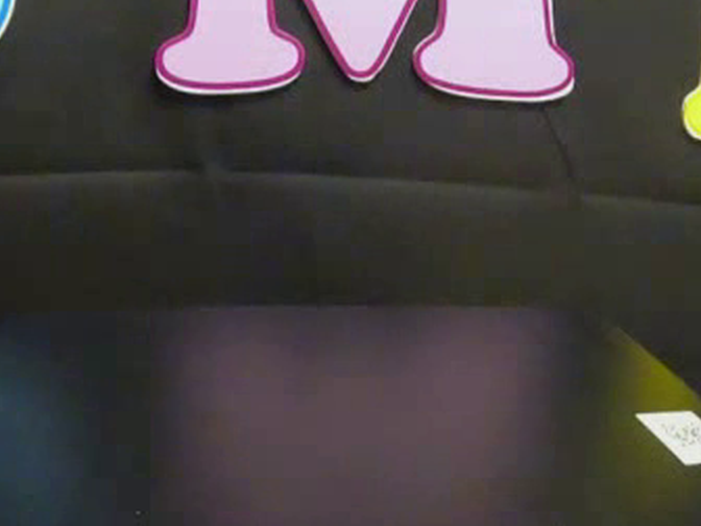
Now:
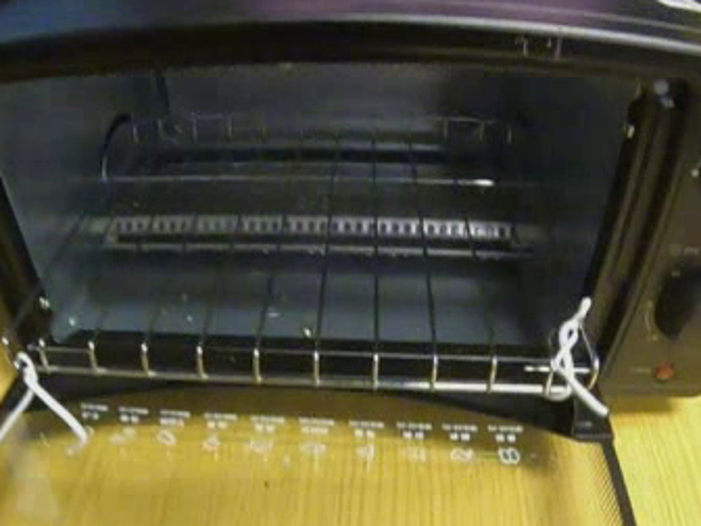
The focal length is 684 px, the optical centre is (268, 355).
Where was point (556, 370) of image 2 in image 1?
out of view
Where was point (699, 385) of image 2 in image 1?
out of view
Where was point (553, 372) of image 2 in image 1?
out of view
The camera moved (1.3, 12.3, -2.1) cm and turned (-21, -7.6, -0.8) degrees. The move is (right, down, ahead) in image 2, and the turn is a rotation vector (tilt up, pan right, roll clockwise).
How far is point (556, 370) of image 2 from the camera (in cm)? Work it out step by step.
Same point in image 1: out of view, so can't triangulate
Estimated depth ~ 24.8 cm
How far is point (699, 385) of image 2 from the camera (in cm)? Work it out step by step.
Same point in image 1: out of view, so can't triangulate
Estimated depth ~ 27.1 cm
